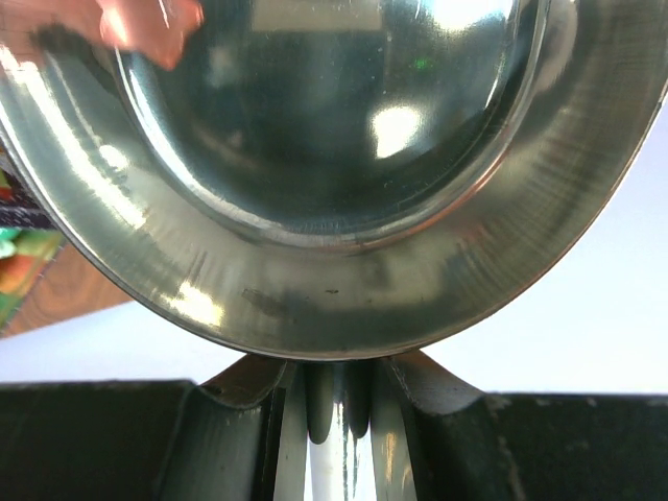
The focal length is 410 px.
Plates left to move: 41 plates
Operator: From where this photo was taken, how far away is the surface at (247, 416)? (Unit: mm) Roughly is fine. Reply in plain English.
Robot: The camera sees the surface at (247, 416) at a depth of 55 millimetres.
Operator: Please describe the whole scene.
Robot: A shiny metal dish with a wide rim fills the upper part of the view, right by the dark gripper jaws at the bottom. Behind it is a plain white surface, with a brown area and something colourful at the left edge. Bright lights reflect off the metal.
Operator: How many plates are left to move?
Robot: 41 plates
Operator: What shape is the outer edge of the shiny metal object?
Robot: Round, like a circle
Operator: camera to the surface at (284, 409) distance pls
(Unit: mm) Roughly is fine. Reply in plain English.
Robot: The camera depth at the surface at (284, 409) is 82 millimetres.
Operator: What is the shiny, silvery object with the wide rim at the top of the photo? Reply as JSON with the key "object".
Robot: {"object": "metal plate or shallow dish"}
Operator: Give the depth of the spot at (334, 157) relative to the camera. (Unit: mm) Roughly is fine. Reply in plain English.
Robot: Measured from the camera, the spot at (334, 157) is 107 millimetres away.
